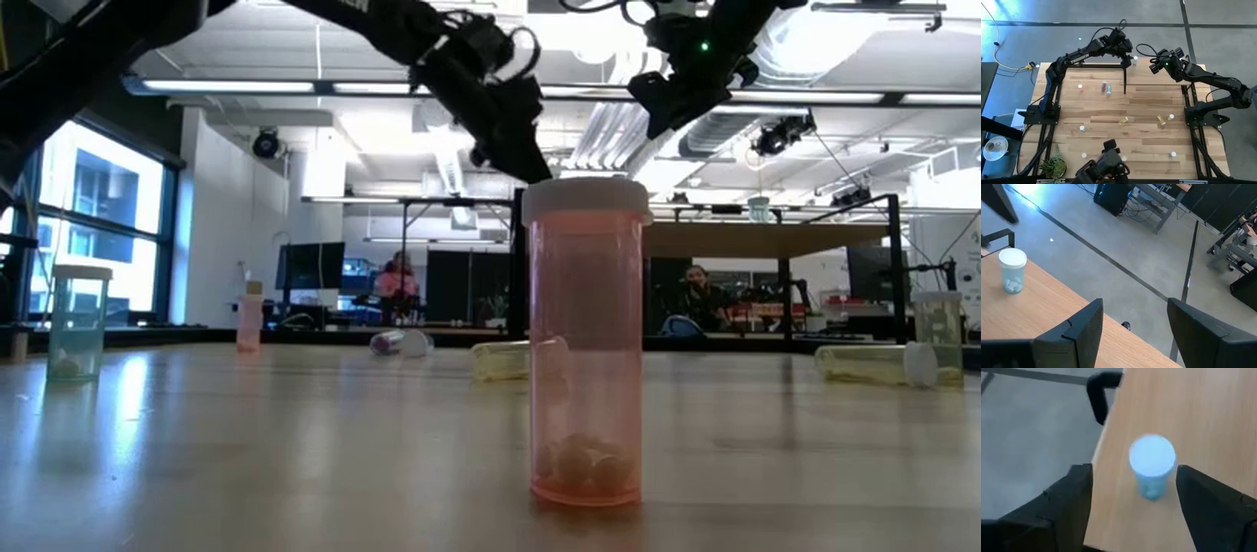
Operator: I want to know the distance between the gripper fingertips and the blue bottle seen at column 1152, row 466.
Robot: 0.020 metres
